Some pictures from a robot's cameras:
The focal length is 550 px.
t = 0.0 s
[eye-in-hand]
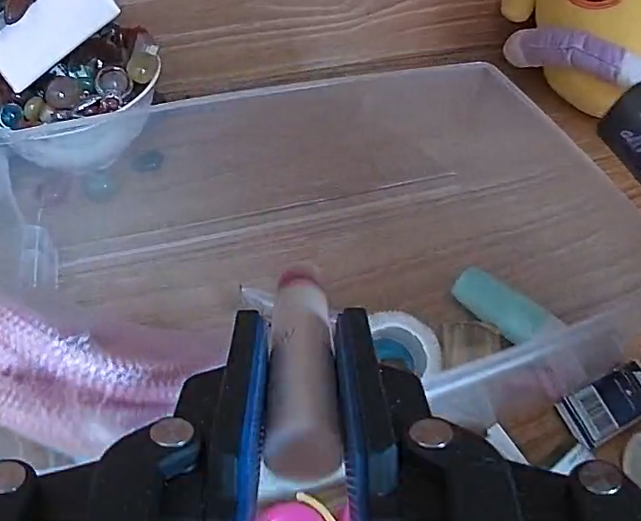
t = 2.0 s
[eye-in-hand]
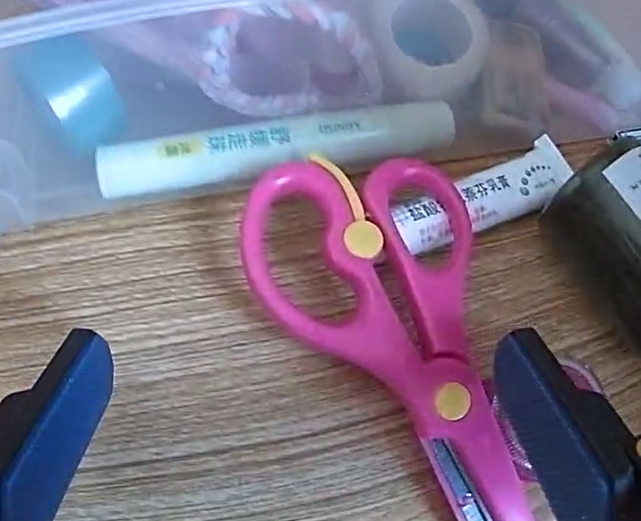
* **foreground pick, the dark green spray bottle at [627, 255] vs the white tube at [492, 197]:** the dark green spray bottle
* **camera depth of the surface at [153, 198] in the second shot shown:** 0.153 metres
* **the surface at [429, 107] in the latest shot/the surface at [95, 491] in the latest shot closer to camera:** the surface at [95, 491] in the latest shot
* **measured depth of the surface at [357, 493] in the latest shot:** 0.126 metres
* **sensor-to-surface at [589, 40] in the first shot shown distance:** 0.297 metres
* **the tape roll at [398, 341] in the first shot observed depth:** 0.204 metres
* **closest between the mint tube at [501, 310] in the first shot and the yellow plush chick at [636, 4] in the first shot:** the mint tube
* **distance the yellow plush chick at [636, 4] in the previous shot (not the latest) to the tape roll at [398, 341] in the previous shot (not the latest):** 0.268 metres
